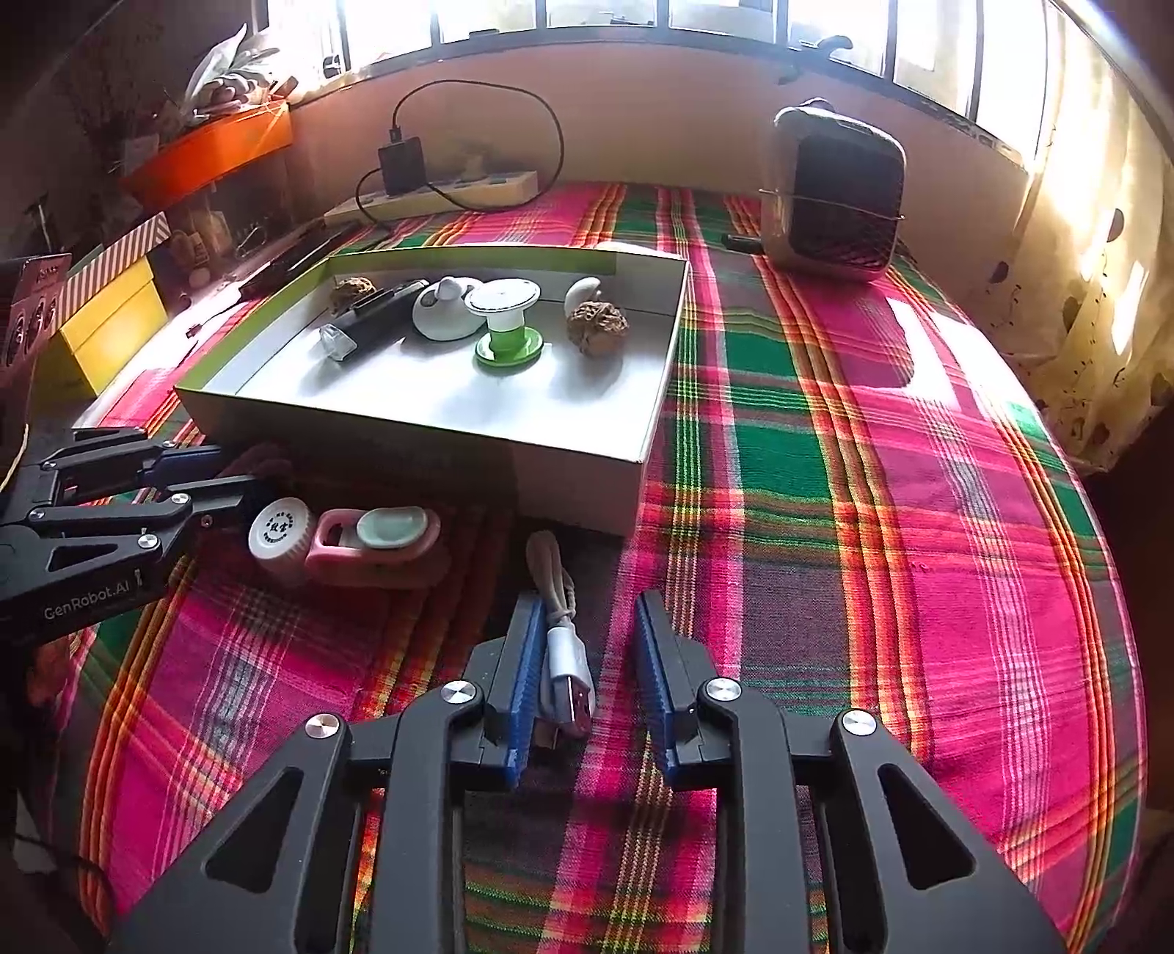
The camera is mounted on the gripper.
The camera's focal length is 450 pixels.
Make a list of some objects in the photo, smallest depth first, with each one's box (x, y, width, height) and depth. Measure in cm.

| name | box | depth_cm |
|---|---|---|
| white usb cable | [526, 531, 69, 208] | 9.9 |
| pink plastic device | [305, 509, 145, 80] | 12.1 |
| white cardboard box | [177, 244, 511, 292] | 17.4 |
| white computer mouse | [412, 277, 73, 64] | 21.4 |
| white power strip | [324, 171, 215, 56] | 38.1 |
| black power adapter | [379, 128, 50, 69] | 38.3 |

